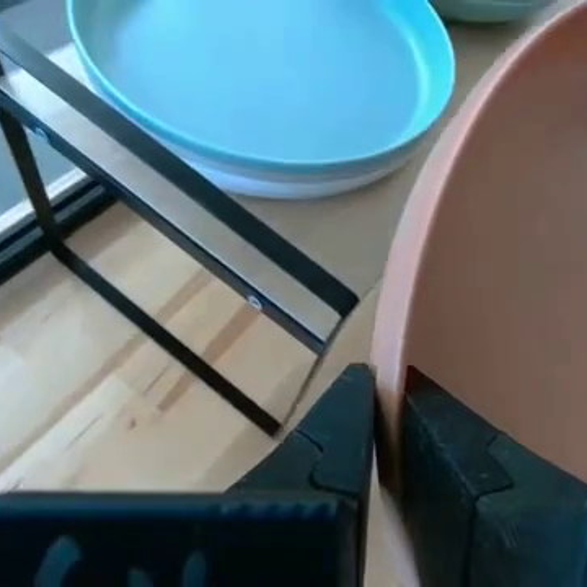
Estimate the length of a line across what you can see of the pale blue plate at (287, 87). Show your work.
Actual span ≈ 16.7 cm
Opposite edges: (97, 87), (452, 87)
Span in the image = 452 − 97 = 355 px
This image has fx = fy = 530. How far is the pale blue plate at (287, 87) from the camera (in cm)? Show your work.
Distance from the camera = focal length × actual span ÷ span in the image = 530 × 16.7 ÷ 355 = 24.9 cm
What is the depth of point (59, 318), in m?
0.350
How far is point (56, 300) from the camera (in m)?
0.355
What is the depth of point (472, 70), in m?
0.336
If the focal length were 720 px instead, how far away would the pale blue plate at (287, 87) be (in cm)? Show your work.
Distance from the camera = focal length × actual span ÷ span in the image = 720 × 16.7 ÷ 355 = 33.9 cm
